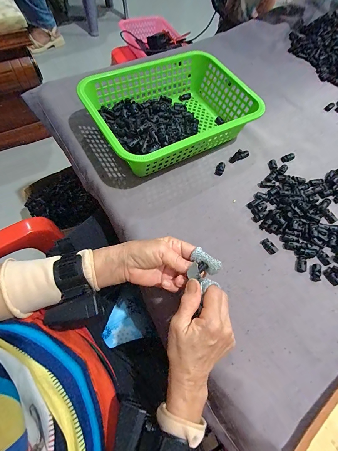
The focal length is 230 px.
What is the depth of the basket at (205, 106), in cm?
46.2
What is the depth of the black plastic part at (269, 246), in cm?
39.2
